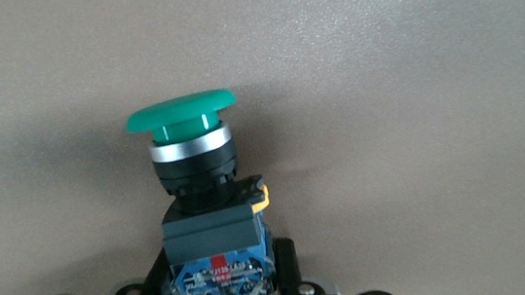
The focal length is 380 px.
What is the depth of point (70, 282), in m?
0.156
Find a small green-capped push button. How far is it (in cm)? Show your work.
Pixel: (178, 120)
Edges: (131, 132), (223, 108)
Size in the image = √((223 - 131)² + (132 - 108)²) = 95 px
Actual size ≈ 3.2 cm
Depth = focal length × actual size / size in the image = 380 × 3.2 / 95 = 12.8 cm
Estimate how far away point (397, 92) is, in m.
0.147
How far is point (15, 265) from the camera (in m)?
0.155
